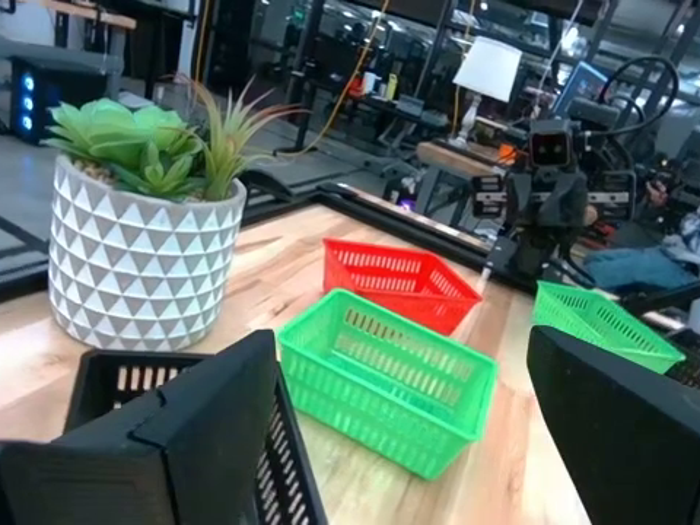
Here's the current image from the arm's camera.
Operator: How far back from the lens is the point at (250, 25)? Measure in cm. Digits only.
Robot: 441.9
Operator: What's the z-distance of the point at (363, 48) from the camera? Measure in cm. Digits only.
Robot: 452.6
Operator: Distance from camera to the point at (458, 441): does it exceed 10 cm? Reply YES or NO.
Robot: YES
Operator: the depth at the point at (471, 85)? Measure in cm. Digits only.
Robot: 209.9
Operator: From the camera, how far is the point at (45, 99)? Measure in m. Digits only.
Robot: 3.172
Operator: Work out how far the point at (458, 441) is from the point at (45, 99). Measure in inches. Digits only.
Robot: 147.7
